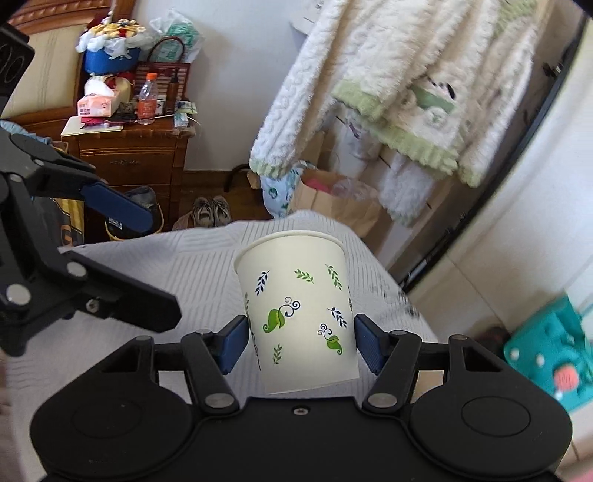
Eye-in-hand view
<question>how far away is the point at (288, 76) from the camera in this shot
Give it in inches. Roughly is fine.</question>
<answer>Maybe 25 inches.</answer>
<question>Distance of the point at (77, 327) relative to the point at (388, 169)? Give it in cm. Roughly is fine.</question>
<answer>My estimate is 115 centimeters.</answer>
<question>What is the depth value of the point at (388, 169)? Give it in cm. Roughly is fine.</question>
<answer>107 centimeters.</answer>
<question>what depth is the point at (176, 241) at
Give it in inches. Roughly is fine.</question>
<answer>Close to 10 inches.</answer>
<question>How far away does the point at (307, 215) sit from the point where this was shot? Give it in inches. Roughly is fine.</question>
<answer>14 inches or so.</answer>
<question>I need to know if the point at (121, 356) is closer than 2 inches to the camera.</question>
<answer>no</answer>
